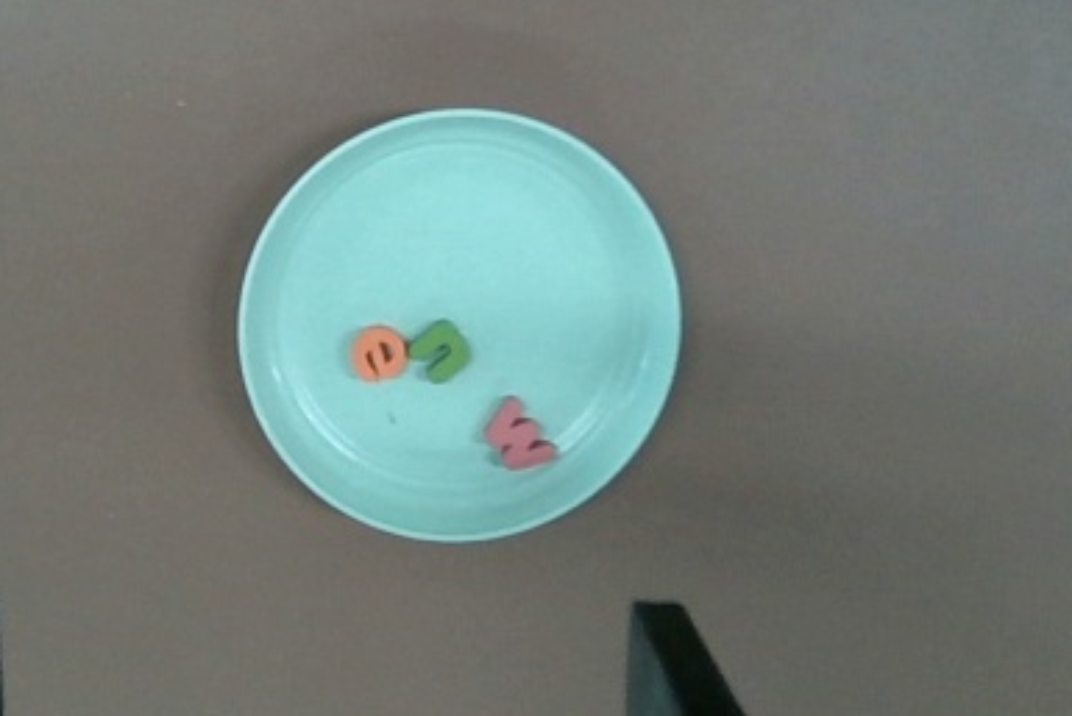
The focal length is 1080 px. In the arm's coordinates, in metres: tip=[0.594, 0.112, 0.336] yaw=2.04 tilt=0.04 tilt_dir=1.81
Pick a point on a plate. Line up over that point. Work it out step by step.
Plate: pixel (483, 221)
Going straight down, the gripper lands at: (334, 273)
Offset right in the image ~ 0.069 m
Offset up in the image ~ 0.022 m
Image right, in the arm's axes = (cos(yaw), sin(yaw)) = (cos(2.04), sin(2.04)) = (-0.452, 0.892)
Image up, in the arm's axes = (-sin(yaw), cos(yaw)) = (-0.892, -0.452)
Move = offset right * image right + offset up * image up = 0.069 * (-0.452, 0.892) + 0.022 * (-0.892, -0.452) = (-0.051, 0.052) m
New position = tip + move = (0.594, 0.112) + (-0.051, 0.052) = (0.543, 0.164) m
Distance to move = sqrt((-0.051)**2 + 0.052**2) = 0.073 m
Lined up to begin with (within 0.02 m)? 0.073 >= 0.02, so no
